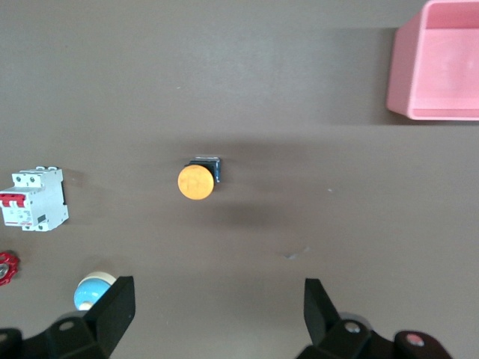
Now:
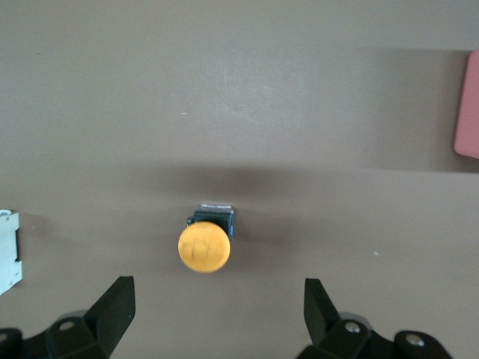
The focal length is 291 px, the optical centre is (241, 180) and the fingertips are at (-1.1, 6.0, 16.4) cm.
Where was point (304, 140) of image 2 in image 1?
[271, 105]
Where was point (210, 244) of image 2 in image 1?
[199, 180]
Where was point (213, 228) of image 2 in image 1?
[201, 168]
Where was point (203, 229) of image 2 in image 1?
[194, 169]
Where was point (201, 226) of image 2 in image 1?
[192, 168]
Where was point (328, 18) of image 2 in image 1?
[284, 6]
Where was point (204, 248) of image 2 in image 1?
[195, 182]
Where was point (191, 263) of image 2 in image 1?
[188, 193]
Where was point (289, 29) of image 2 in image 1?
[254, 17]
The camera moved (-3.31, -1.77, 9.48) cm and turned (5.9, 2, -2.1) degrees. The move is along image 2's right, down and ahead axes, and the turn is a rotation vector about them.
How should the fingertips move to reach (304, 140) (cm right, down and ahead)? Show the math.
In image 1: (271, 105)
Lens distortion: small
Without the rotation = (271, 105) rotated by (-5.9, -2, 2.1) degrees = (262, 137)
Shift in x = 262 - 304 = -42 px
Pixels from centre = 262 - 241 = 21 px
Depth = (focal length × move right - pixels from centre × move ahead) / shift = (291 × (-3.31) - 21 × 9.48) / (-42) = (-963.21 - 199.08) / (-42) = -1162.29 / (-42) = 27.7 cm
Right of the camera = (x - centre x) × depth / focal length = (304 - 241) × 27.7 / 291 = 6.0 cm
Down from the camera = (y - centre y) × depth / focal length = (140 - 180) × 27.7 / 291 = -3.8 cm
From the fingertips = (right, down, depth) - fingertips = (6.0, -3.8, 27.7) - (-1.1, 6.0, 16.4) = (7.1, -9.8, 11.3) cm
Between the fingers? no
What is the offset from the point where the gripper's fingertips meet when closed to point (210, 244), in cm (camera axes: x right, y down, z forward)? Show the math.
In image 1: (199, 180)
Lens distortion: small
Without the rotation = (199, 180) rotated by (-5.9, -2, 2.1) degrees = (188, 208)
Shift in y = 208 - 244 = -36 px
Pixels from centre = 208 - 180 = 28 px
Depth = (focal length × move down - pixels from centre × move ahead) / shift = (291 × (-1.77) - 28 × 9.48) / (-36) = (-515.07 - 265.44) / (-36) = -780.51 / (-36) = 21.7 cm
Right of the camera = (x - centre x) × depth / focal length = (210 - 241) × 21.7 / 291 = -2.3 cm
Down from the camera = (y - centre y) × depth / focal length = (244 - 180) × 21.7 / 291 = 4.8 cm
From the fingertips = (right, down, depth) - fingertips = (-2.3, 4.8, 21.7) - (-1.1, 6.0, 16.4) = (-1.2, -1.2, 5.3) cm
Between the fingers? no
